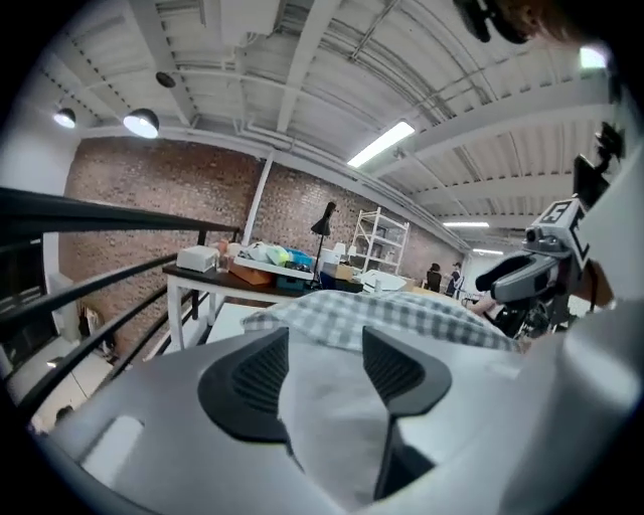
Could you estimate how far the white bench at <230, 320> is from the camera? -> 334 mm.
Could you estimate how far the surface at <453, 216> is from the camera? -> 3871 mm.
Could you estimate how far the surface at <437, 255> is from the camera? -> 4717 mm.
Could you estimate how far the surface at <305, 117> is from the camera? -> 1938 mm.
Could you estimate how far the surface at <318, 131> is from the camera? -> 2237 mm.
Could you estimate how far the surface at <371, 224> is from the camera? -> 3460 mm.
